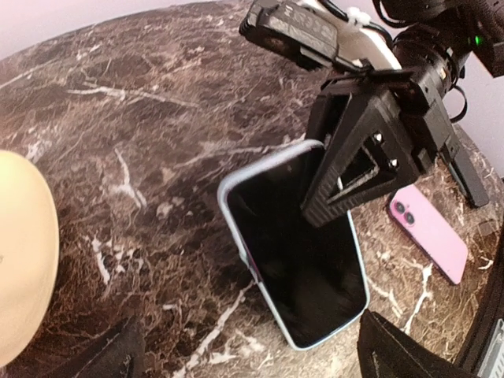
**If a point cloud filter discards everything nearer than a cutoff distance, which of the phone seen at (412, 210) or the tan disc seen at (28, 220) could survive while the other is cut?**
the phone

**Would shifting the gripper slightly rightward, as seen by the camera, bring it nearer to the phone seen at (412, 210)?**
yes

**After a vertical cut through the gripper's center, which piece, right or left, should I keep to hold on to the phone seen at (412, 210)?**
right

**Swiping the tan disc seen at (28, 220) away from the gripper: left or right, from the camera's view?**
left

